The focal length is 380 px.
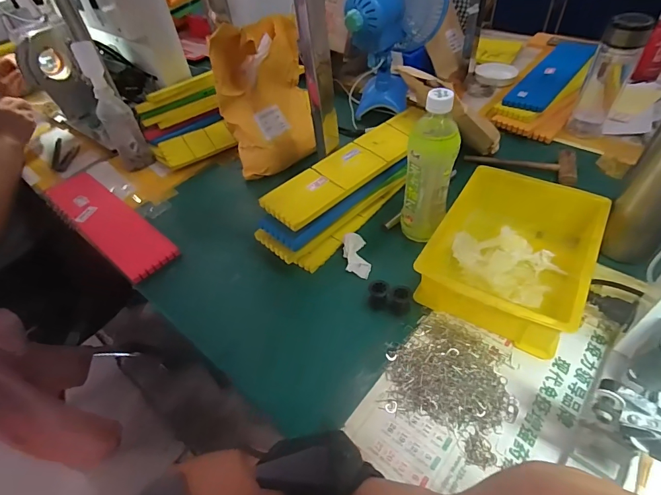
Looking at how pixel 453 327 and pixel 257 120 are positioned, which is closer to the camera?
pixel 453 327

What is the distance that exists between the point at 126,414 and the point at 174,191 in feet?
2.83

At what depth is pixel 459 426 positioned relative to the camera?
39.5 centimetres

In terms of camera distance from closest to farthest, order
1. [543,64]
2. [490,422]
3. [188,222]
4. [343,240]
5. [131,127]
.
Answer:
[490,422], [343,240], [188,222], [131,127], [543,64]

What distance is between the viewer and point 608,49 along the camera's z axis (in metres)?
0.64

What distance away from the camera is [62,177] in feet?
2.52

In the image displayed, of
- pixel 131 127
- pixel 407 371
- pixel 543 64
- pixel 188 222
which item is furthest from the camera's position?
pixel 543 64

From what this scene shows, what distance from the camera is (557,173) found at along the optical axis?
646 mm

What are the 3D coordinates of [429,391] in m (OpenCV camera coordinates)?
(0.109, 0.158, 0.418)

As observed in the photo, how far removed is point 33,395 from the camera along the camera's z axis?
2.842 feet

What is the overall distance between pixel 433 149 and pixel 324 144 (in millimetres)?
189

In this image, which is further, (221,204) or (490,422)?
(221,204)

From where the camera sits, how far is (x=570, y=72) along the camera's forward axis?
79.2 centimetres

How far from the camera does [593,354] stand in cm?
43.5

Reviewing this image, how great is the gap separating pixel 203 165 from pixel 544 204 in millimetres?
607

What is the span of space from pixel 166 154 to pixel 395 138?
1.430 ft

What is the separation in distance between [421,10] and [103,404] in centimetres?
139.2

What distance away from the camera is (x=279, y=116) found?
68.6 centimetres

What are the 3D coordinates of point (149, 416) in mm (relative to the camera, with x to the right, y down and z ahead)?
(-562, 523, 1174)

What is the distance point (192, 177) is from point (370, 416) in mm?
558

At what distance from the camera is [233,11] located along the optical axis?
111.0 centimetres

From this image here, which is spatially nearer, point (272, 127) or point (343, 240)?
point (343, 240)

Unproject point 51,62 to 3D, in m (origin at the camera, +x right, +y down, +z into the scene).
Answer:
(-0.667, -0.443, 0.905)
